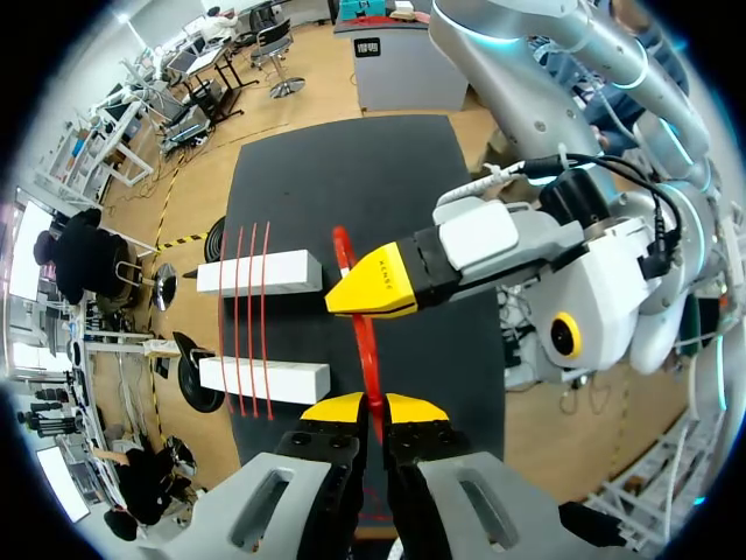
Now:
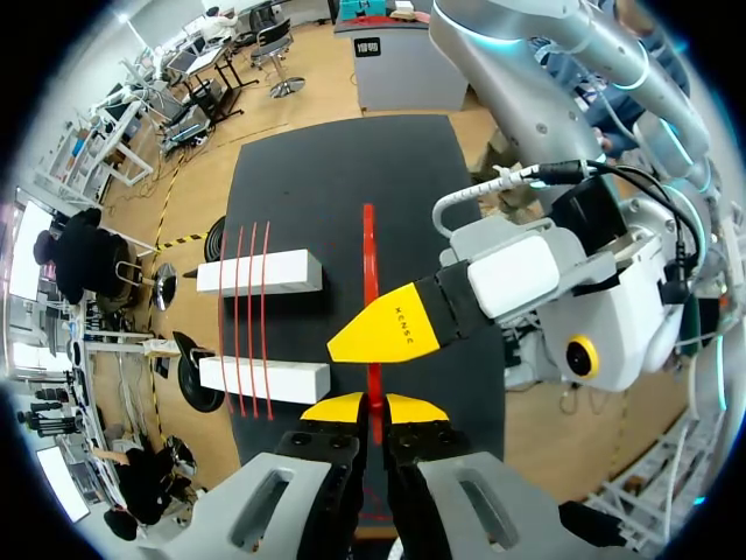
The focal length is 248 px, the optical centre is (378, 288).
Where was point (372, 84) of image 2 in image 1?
[372, 84]
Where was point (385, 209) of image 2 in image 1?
[384, 209]
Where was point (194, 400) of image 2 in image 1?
[193, 401]
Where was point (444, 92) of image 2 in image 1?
[444, 92]
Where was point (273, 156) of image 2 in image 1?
[273, 157]
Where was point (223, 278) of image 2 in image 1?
[223, 278]
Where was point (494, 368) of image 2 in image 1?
[494, 367]
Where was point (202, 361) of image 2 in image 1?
[202, 361]
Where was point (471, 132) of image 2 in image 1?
[471, 132]
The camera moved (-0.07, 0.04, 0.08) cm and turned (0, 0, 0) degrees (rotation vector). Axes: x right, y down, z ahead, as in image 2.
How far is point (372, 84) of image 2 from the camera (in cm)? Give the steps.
In image 1: (372, 84)
Lens distortion: too large to triangulate
Depth ~ 125.3 cm
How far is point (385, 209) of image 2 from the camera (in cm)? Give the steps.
In image 1: (384, 209)
Lens distortion: small
With the camera's turn undone = (384, 209) rotated by (0, 0, 0) degrees = (384, 209)
Parallax in x = 384 - 385 = -1 px, too small to triangulate
Depth ~ 57.5 cm
